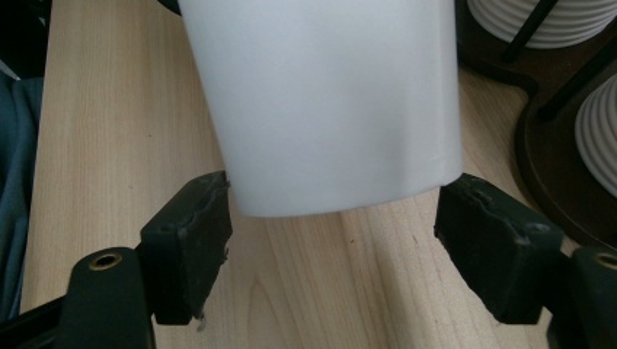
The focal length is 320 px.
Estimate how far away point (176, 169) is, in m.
0.183
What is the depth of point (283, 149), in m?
0.064
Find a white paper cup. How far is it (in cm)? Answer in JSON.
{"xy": [328, 71], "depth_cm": 5.9}
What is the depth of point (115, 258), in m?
0.065
